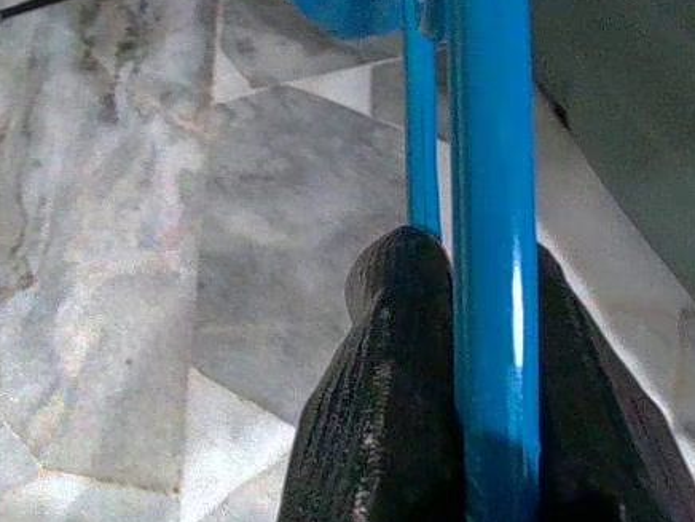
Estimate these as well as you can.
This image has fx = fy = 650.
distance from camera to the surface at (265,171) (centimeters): 89.7
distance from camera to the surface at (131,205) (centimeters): 88.8
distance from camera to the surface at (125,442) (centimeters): 75.9
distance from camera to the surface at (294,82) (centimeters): 95.9
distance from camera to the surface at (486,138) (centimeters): 5.9
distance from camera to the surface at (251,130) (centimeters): 92.7
